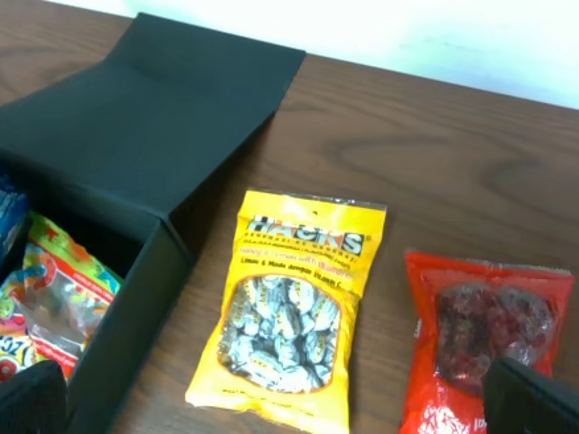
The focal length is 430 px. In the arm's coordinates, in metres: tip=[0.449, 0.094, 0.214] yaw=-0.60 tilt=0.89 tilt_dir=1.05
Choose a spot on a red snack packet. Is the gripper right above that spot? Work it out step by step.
Red snack packet: pixel (491, 304)
Where the gripper would land: (301, 428)
Error right in the picture ~ 0.128 m
Error up in the picture ~ 0.073 m
Picture right, in the arm's axes = (cos(yaw), sin(yaw)) = (cos(-0.60), sin(-0.60)) = (0.825, -0.565)
Picture up, in the arm's axes = (-sin(yaw), cos(yaw)) = (0.565, 0.825)
Move = error right * picture right + error up * picture up = 0.128 * (0.825, -0.565) + 0.073 * (0.565, 0.825) = (0.147, -0.012) m
Target = tip + move = (0.449, 0.094) + (0.147, -0.012) = (0.596, 0.082) m
Distance to move = sqrt(0.147**2 + (-0.012)**2) = 0.147 m
Lined up (within 0.02 m)? 0.147 >= 0.02, so no
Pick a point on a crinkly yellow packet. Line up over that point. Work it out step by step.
Crinkly yellow packet: pixel (270, 372)
Where the gripper would land: (301, 428)
Error right in the picture ~ -0.019 m
Error up in the picture ~ 0.034 m
Picture right, in the arm's axes = (cos(yaw), sin(yaw)) = (cos(-0.60), sin(-0.60)) = (0.825, -0.565)
Picture up, in the arm's axes = (-sin(yaw), cos(yaw)) = (0.565, 0.825)
Move = error right * picture right + error up * picture up = -0.019 * (0.825, -0.565) + 0.034 * (0.565, 0.825) = (0.004, 0.039) m
Target = tip + move = (0.449, 0.094) + (0.004, 0.039) = (0.453, 0.133) m
Distance to move = sqrt(0.004**2 + 0.039**2) = 0.039 m
Lined up already (within 0.02 m)? 0.039 >= 0.02, so no
